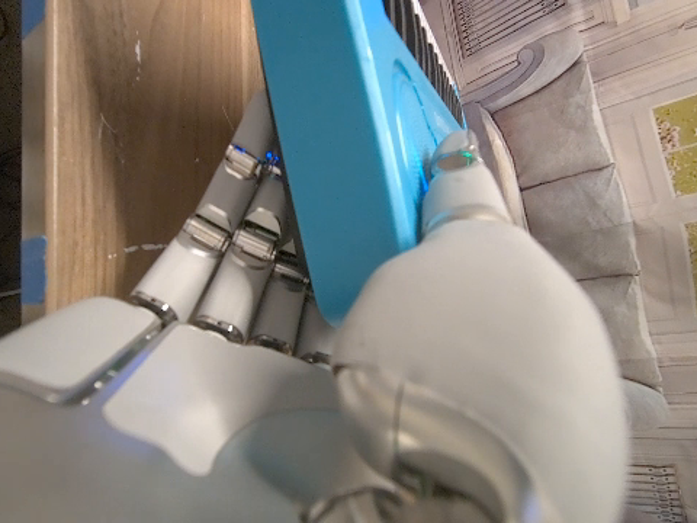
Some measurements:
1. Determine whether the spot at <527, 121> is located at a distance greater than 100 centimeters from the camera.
no
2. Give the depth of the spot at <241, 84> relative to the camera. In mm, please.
It's 225 millimeters away.
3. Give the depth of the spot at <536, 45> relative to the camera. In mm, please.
It's 694 millimeters away.
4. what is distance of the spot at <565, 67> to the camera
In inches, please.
Its depth is about 26.5 inches.
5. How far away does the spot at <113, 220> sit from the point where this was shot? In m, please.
0.141 meters.
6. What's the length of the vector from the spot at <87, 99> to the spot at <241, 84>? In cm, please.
It comes to 10.9 centimeters.
